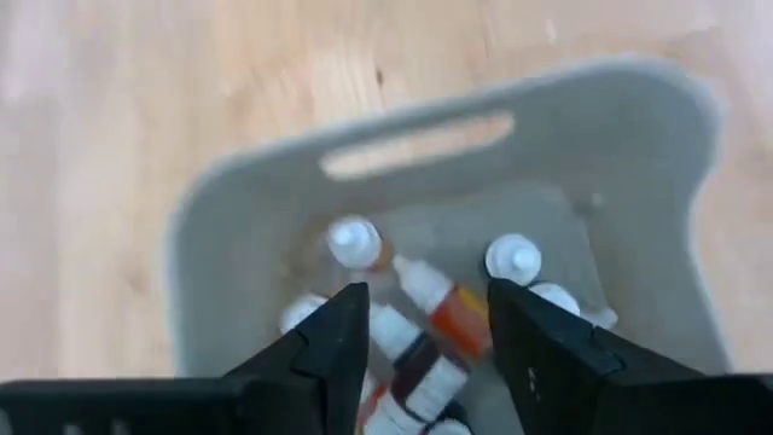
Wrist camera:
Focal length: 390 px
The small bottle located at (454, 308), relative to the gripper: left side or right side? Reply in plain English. To center on the small bottle located at (454, 308), the arm must translate right.
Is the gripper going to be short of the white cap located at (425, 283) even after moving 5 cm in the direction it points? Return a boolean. false
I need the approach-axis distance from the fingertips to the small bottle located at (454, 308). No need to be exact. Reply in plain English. Counting only the direction the gripper points, the small bottle located at (454, 308) is ahead of the jaw tips by 3 cm.
